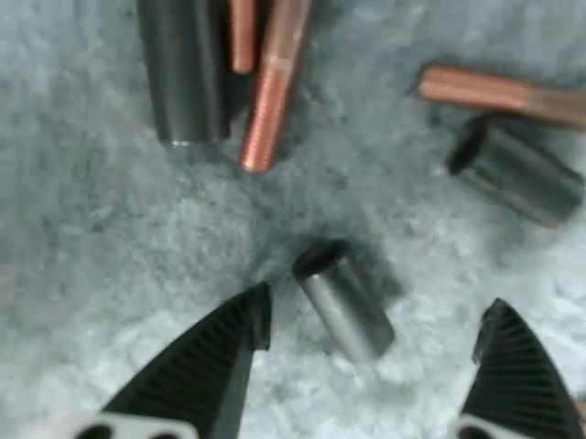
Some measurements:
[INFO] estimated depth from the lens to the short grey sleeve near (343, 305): 11.5 cm
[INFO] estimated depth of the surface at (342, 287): 11.4 cm
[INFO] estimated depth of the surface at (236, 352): 9.7 cm
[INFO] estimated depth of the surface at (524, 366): 9.1 cm
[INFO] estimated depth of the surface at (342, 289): 11.4 cm
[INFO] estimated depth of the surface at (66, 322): 12.2 cm
